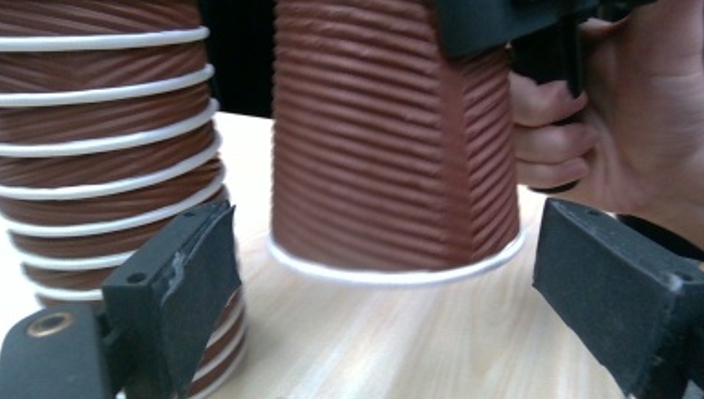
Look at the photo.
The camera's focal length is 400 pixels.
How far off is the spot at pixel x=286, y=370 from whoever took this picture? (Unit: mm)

201 mm

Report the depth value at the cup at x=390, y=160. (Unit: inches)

4.1 in

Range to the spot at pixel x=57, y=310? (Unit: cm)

6.4 cm

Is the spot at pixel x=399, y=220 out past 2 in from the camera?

Yes

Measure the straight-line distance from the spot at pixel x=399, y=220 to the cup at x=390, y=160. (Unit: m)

0.017 m

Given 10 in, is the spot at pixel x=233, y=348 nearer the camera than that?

Yes

